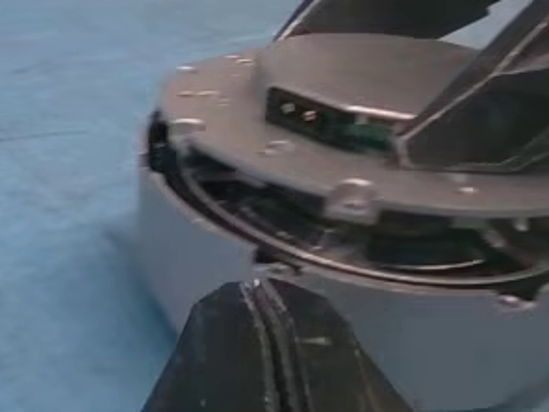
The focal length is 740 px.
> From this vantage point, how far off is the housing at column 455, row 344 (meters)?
~0.118 meters
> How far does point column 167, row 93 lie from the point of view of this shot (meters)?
~0.144 meters
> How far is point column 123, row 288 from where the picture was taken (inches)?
~6.0 inches
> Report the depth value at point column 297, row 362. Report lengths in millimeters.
~76 millimeters
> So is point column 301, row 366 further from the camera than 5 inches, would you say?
no
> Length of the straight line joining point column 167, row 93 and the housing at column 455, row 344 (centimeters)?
~7.0 centimeters
